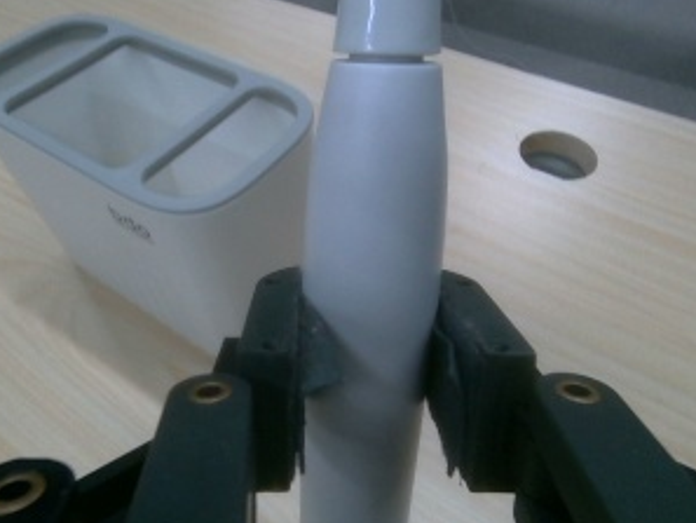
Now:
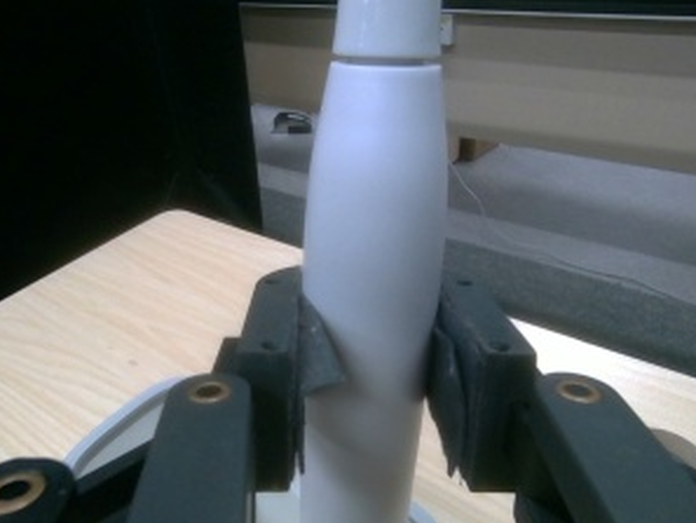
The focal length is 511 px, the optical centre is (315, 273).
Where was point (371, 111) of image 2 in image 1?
moved
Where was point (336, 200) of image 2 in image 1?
moved
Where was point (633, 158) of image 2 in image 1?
out of view
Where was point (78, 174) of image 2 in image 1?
out of view
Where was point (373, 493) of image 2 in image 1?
moved
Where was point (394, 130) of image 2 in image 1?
moved
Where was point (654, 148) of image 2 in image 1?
out of view
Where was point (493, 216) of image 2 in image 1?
[465, 25]
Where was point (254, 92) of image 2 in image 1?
out of view
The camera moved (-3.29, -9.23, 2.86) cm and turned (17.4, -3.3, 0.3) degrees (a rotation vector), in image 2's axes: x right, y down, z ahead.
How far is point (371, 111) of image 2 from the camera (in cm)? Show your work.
Same point in image 1: it moved, so can't triangulate
Depth ≈ 8.0 cm
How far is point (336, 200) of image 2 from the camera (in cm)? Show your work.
Same point in image 1: it moved, so can't triangulate
Depth ≈ 8.4 cm
